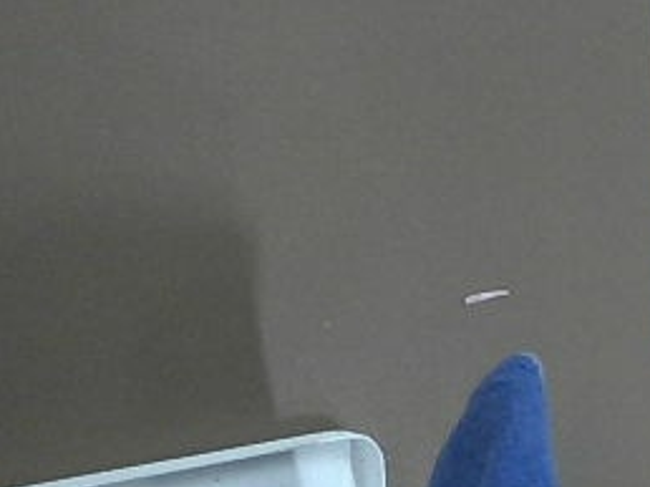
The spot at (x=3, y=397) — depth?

approximately 11.0 inches

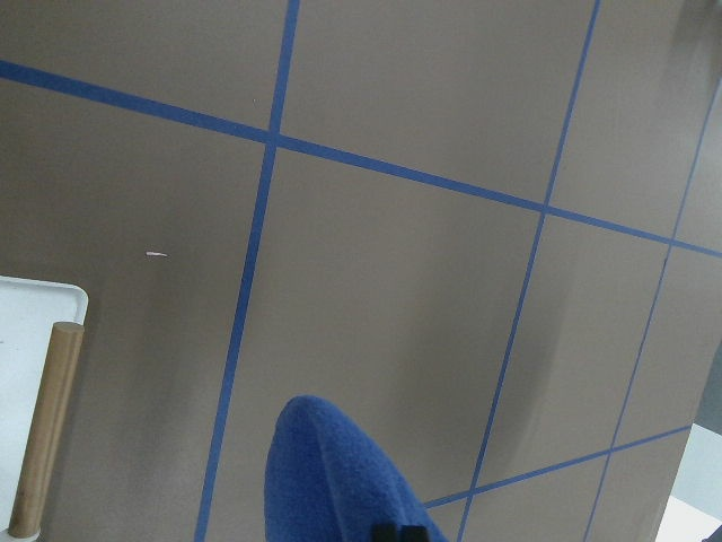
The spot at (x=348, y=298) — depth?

approximately 20.3 inches

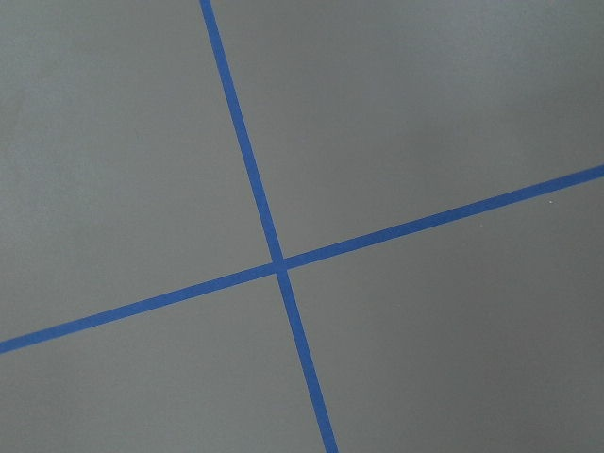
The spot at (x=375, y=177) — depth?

approximately 15.5 inches

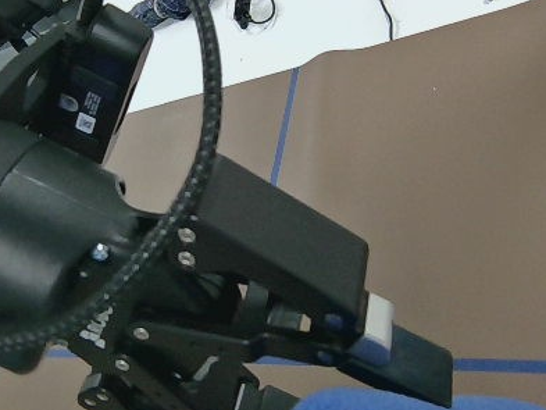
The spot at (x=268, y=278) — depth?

approximately 8.3 inches

